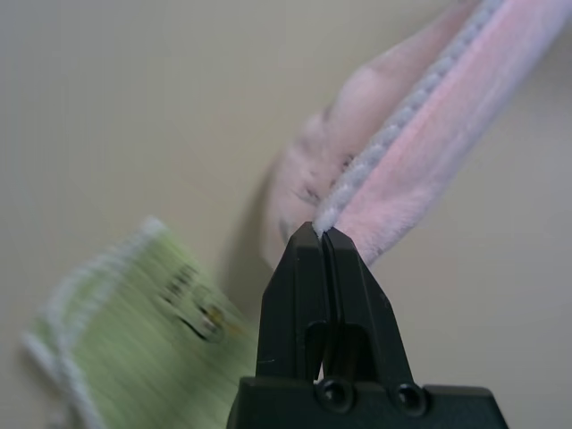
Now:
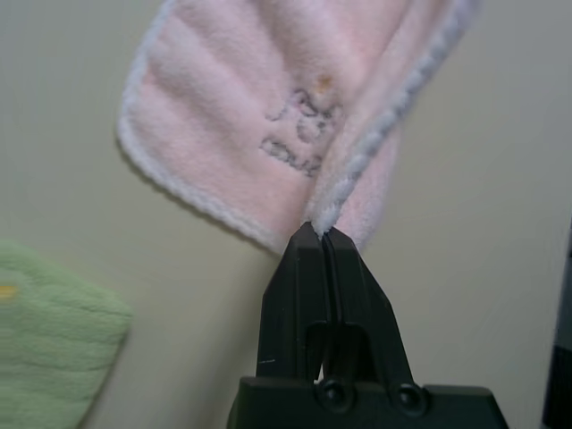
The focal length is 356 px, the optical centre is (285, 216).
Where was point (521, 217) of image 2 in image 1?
out of view
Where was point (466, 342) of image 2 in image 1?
out of view
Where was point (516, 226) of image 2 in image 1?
out of view
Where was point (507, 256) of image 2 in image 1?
out of view
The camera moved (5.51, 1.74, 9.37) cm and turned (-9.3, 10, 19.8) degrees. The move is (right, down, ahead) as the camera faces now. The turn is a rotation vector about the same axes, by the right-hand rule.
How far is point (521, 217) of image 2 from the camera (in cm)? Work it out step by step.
Same point in image 1: out of view, so can't triangulate
Depth ≈ 20.1 cm
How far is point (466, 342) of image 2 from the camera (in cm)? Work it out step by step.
Same point in image 1: out of view, so can't triangulate
Depth ≈ 19.1 cm
